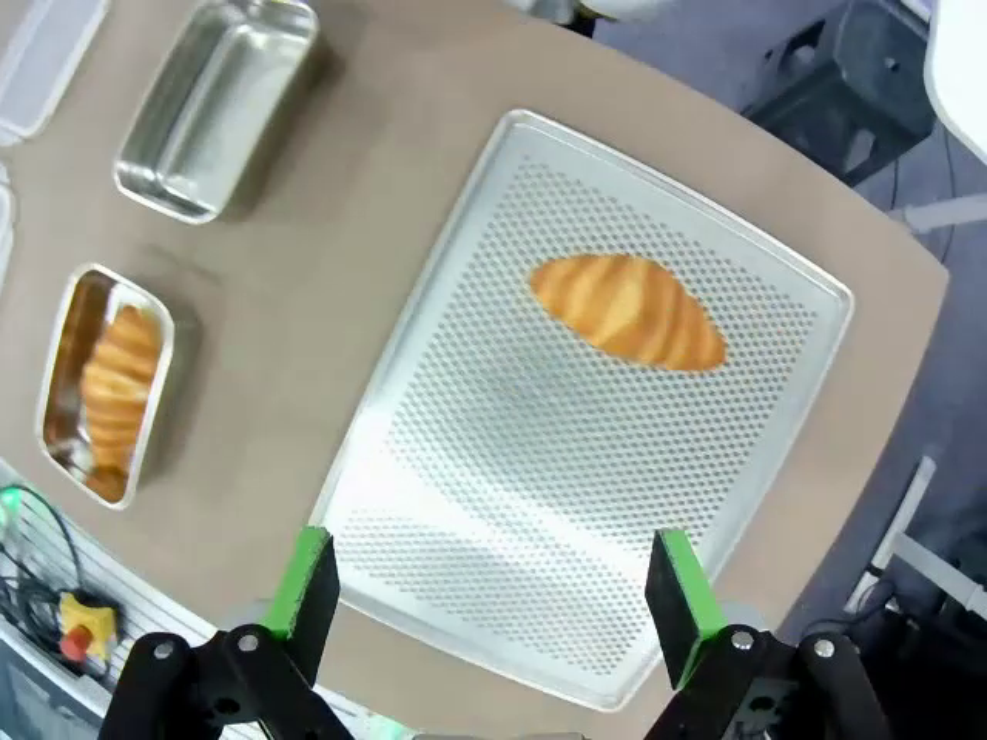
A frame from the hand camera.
For a 110 mm opening, is the golden croissant-shaped bread at 622,301 narrow enough? (Y/N)
Answer: Y
What length does the golden croissant-shaped bread at 622,301 have?
Answer: Measured along its longest side, the golden croissant-shaped bread at 622,301 is about 132 mm.
Which is at less depth: the golden croissant-shaped bread at 622,301 or the perforated metal tray at 512,466?
Answer: Between the golden croissant-shaped bread at 622,301 and the perforated metal tray at 512,466, the lens is nearest to the golden croissant-shaped bread.
